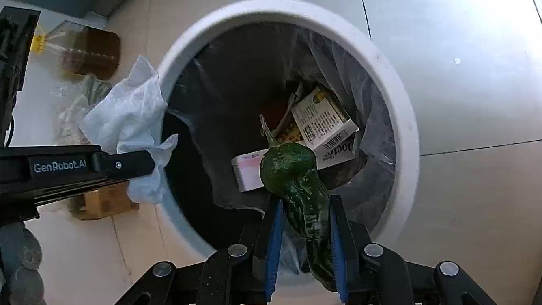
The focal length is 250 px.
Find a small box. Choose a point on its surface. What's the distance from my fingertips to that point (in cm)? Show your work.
Where the fingertips would meet: pixel (306, 205), depth ≈ 12.9 cm
Small box: pixel (325, 125), depth ≈ 26.3 cm
Ahead = object depth - fingertip depth = 26.3 - 12.9 = 13.4 cm
Right of the fingertips ≈ 2.1 cm
Down from the fingertips ≈ -4.8 cm
Straight-line distance = √(ahead² + right² + down²) = √(13.4² + 2.1² + (-4.8)²) = 14.4 cm
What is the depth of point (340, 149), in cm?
27.5
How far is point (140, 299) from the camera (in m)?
0.05
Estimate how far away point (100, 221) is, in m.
0.60
